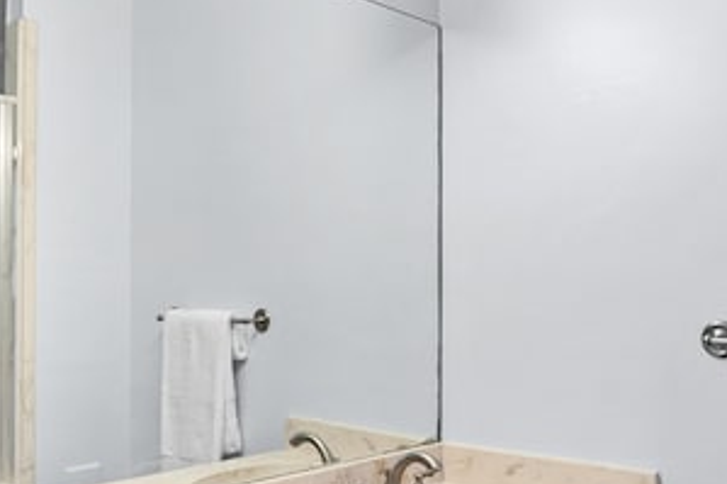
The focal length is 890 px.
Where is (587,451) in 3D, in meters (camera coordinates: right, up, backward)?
(0.47, -0.44, -1.90)

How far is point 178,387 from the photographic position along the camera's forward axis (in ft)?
5.30

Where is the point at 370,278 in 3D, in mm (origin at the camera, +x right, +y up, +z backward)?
(14, -86, -2049)

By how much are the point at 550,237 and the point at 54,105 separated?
1073mm

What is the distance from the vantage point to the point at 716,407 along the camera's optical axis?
1.74m

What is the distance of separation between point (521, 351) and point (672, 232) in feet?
1.35

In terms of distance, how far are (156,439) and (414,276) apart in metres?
0.78

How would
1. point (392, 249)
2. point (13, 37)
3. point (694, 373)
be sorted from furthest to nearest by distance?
point (392, 249), point (694, 373), point (13, 37)

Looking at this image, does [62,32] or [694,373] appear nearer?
[62,32]

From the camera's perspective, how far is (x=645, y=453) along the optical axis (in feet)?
5.97

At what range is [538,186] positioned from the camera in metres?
2.01

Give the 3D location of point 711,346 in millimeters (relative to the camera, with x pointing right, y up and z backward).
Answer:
(654, -202, -1736)

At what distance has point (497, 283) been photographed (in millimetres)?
2057

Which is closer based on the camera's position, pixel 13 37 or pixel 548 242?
pixel 13 37

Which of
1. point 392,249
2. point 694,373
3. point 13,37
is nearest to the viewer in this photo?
point 13,37

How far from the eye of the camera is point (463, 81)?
2.14m

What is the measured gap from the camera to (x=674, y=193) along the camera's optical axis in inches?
71.5

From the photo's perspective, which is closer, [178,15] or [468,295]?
[178,15]

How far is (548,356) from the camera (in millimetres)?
1966

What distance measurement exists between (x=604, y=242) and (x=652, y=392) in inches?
12.7

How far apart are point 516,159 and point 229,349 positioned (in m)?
0.78

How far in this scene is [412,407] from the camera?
2.09 meters

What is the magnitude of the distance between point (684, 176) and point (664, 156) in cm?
6
